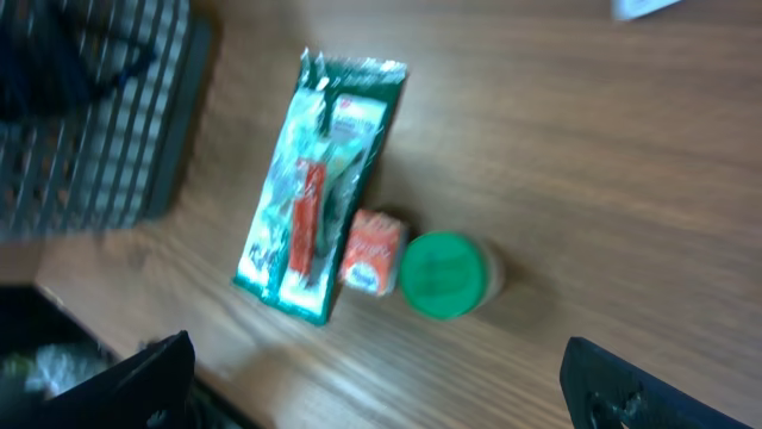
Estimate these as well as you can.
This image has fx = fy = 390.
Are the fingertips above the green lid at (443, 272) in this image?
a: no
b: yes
a: no
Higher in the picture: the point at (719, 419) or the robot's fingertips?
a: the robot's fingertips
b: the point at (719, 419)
a: the robot's fingertips
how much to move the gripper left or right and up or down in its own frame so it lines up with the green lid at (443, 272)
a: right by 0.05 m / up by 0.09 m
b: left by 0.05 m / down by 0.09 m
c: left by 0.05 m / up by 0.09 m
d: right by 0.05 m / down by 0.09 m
d: right by 0.05 m / down by 0.09 m
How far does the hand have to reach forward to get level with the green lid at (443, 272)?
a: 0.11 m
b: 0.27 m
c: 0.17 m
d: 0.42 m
c: 0.17 m
